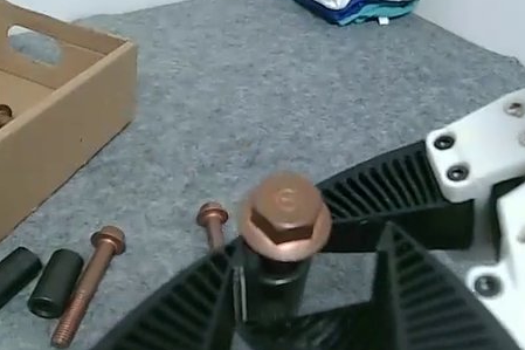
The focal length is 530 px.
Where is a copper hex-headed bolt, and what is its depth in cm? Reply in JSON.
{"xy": [285, 215], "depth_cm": 12.0}
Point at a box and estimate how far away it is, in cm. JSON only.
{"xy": [73, 104], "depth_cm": 33.7}
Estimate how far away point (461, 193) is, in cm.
13.5
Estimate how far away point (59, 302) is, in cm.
27.6
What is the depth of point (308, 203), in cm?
12.3
